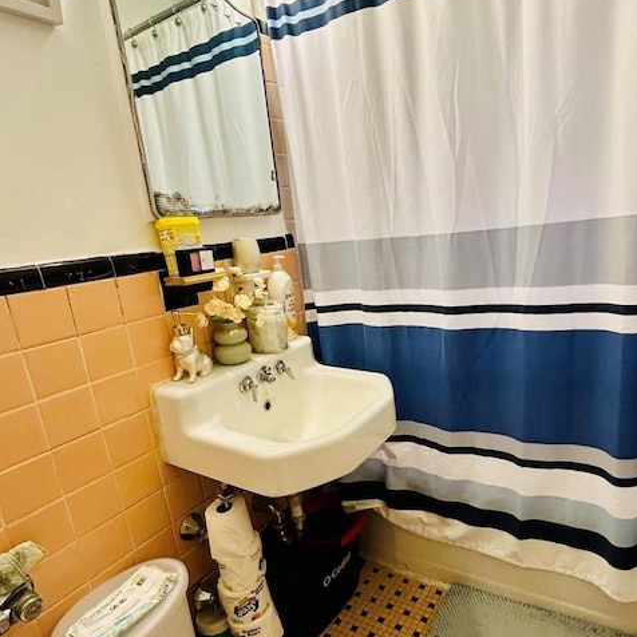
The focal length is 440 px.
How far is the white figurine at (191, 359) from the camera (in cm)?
108.1
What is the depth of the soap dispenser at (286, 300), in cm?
130.0
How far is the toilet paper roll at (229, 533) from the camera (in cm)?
109.0
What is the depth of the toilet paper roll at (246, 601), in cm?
114.0
